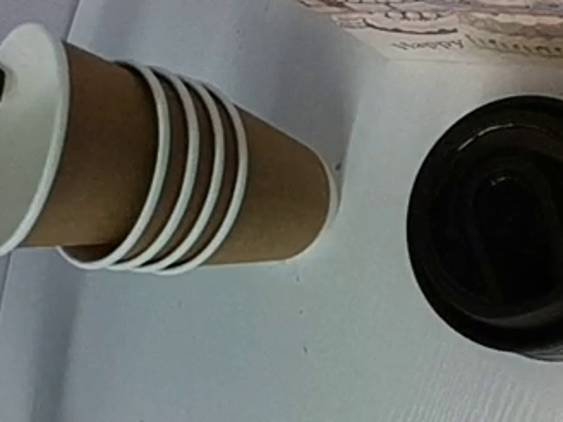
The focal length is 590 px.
| the spot at (560, 66) depth from viewpoint | 24 centimetres |
| depth at the spot at (390, 208) | 29 centimetres |
| measured depth of the spot at (438, 361) | 27 centimetres |
| greater camera distance (the spot at (263, 64), the spot at (402, 244)) | the spot at (263, 64) |
| the spot at (222, 55) → the spot at (45, 192) length | 23 centimetres |
| shallower of the spot at (45, 192) and the spot at (222, 55) | the spot at (45, 192) |
| distance between the spot at (390, 208) and the spot at (438, 361) | 8 centimetres |
